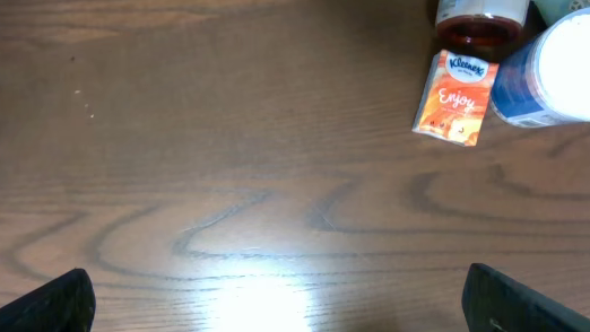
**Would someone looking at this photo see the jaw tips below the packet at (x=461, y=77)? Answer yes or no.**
Yes.

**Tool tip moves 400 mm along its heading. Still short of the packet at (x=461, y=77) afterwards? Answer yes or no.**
No.

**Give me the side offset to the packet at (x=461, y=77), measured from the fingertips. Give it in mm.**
right: 160

